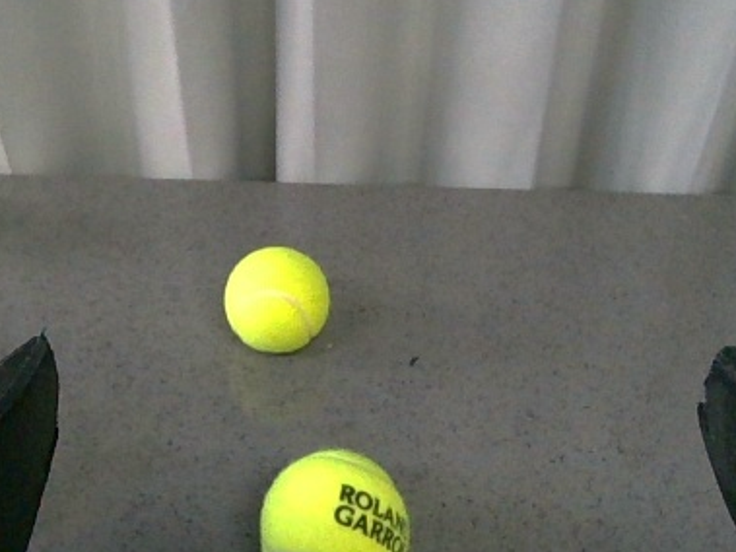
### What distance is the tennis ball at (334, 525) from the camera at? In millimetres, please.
326

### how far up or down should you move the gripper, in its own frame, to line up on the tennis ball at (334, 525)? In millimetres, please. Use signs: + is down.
216

